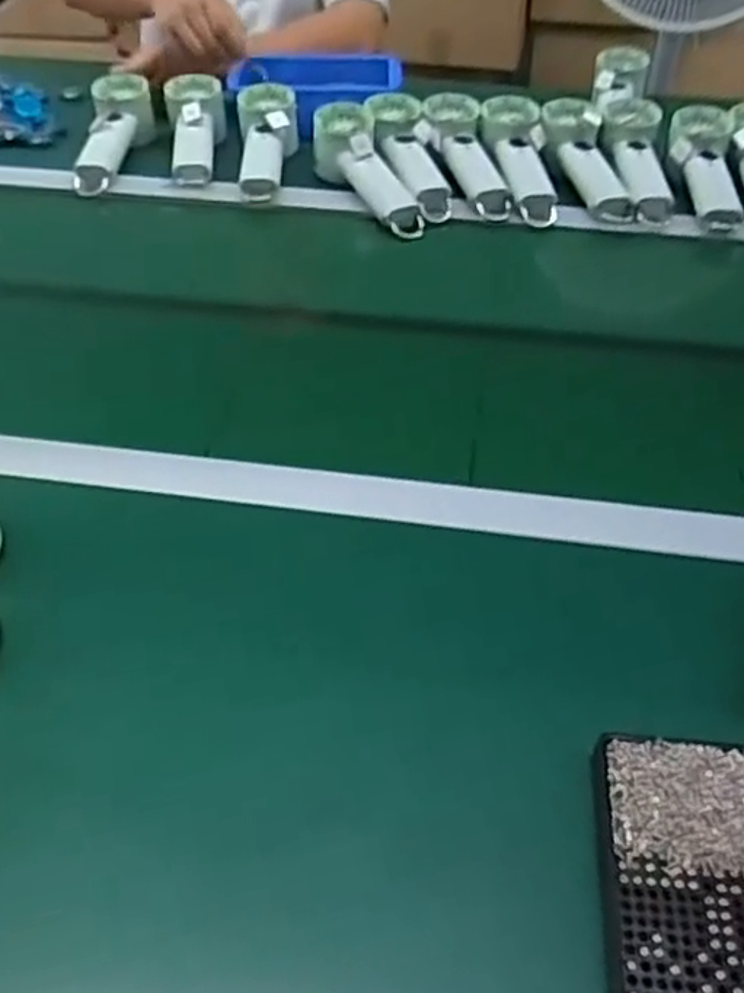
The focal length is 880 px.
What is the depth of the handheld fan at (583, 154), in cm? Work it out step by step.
Edge pixels: (563, 97), (610, 223)
Physical size ≈ 14.2 cm
Apparent size = √((610 − 563)² + (223 − 97)²) = 134 px
Depth = focal length × physical size / apparent size = 880 × 14.2 / 134 = 93.3 cm
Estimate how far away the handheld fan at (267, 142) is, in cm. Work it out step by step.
Edge pixels: (266, 83), (269, 202)
Physical size ≈ 13.1 cm
Apparent size = √((269 − 266)² + (202 − 83)²) = 119 px
Depth = focal length × physical size / apparent size = 880 × 13.1 / 119 = 96.9 cm
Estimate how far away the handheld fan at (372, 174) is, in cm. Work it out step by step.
Edge pixels: (331, 102), (404, 239)
Physical size ≈ 16.3 cm
Apparent size = √((404 − 331)² + (239 − 102)²) = 155 px
Depth = focal length × physical size / apparent size = 880 × 16.3 / 155 = 92.5 cm
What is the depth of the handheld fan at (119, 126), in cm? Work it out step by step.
Edge pixels: (124, 72), (97, 196)
Physical size ≈ 14.6 cm
Apparent size = √((124 − 97)² + (196 − 72)²) = 127 px
Depth = focal length × physical size / apparent size = 880 × 14.6 / 127 = 101.2 cm
